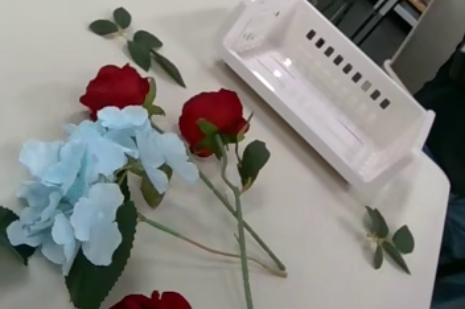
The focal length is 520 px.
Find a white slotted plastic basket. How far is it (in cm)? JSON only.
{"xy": [346, 108], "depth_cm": 103.3}
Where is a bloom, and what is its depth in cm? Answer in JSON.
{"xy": [225, 111], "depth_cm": 64.9}
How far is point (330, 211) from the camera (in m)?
0.759
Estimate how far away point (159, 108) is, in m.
0.618
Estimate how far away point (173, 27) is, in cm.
88.2
